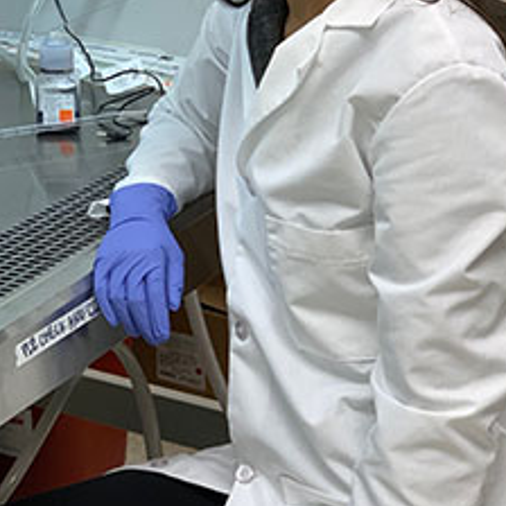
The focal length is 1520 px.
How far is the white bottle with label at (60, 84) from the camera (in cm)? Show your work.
Opposite edges: (53, 35), (58, 132)
Physical span ≈ 11.2 cm
Span in pixels = √((58 - 53)² + (132 - 35)²) = 97 px
Depth = focal length × physical span / span in pixels = 1520 × 11.2 / 97 = 175.5 cm
